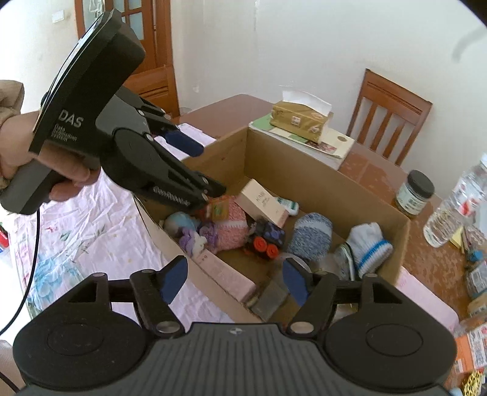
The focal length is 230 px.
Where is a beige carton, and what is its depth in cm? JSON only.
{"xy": [263, 206], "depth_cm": 32.0}
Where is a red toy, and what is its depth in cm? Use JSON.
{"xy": [219, 209], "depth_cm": 31.3}
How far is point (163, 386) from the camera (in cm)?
3.5
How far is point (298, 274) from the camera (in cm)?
10.5
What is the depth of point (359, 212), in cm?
28.7
